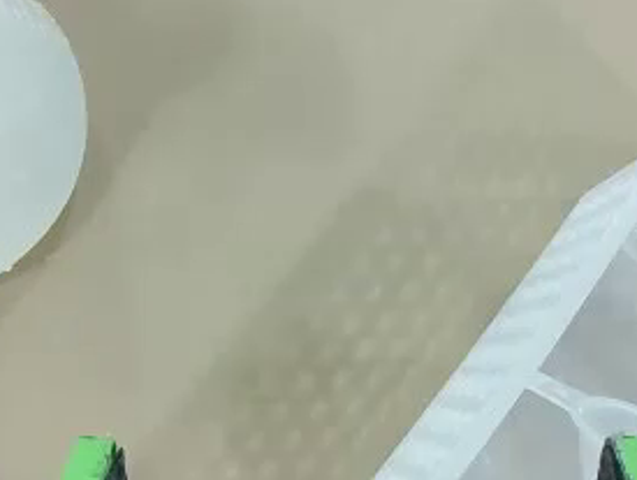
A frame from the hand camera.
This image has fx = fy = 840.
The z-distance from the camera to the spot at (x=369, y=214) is 27.5 centimetres.
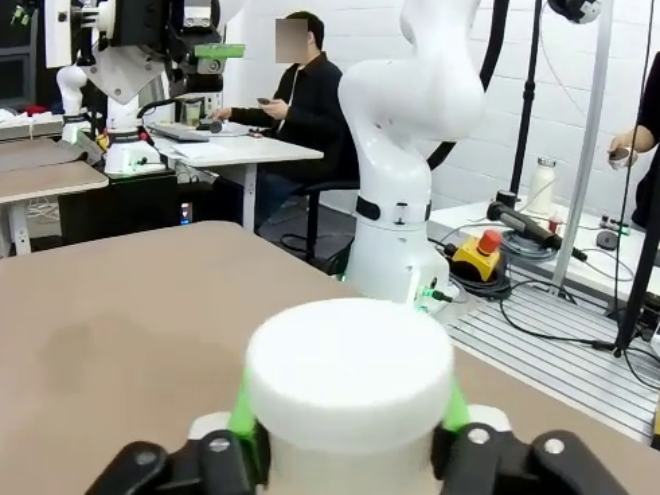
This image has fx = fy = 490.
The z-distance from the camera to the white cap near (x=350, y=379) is 10.8 centimetres.
